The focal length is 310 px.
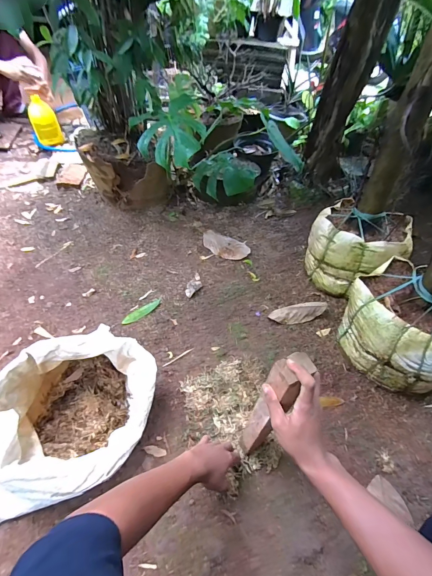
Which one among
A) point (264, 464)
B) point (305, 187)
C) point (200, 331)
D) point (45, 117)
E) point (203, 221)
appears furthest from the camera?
point (45, 117)

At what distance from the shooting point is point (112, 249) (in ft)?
3.97

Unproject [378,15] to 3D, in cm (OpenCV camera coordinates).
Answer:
(61.2, -102.5, 117.5)

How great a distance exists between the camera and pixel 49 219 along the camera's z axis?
1368mm

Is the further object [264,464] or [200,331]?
[200,331]

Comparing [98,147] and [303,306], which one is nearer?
[303,306]

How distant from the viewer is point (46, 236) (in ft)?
4.17

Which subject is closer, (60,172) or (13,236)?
(13,236)

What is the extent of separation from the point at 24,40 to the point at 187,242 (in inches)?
64.61

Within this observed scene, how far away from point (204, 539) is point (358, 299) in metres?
0.64

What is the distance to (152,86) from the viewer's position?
97.3 centimetres

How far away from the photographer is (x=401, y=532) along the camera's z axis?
1.146 feet

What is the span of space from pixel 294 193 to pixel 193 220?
56.8cm

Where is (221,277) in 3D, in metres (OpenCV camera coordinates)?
(0.019, -0.040, 1.134)

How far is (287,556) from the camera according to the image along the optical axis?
57.8 cm

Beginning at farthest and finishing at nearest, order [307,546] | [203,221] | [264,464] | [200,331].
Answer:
[203,221], [200,331], [264,464], [307,546]

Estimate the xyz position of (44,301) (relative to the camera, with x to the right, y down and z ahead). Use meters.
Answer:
(-0.560, 0.045, 1.024)

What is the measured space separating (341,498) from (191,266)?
87.4 cm

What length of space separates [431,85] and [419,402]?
0.79 meters

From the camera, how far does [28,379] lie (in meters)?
0.67

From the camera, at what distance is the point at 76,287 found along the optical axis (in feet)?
3.52

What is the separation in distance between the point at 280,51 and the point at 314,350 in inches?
76.47

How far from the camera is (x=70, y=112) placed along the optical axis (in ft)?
6.84
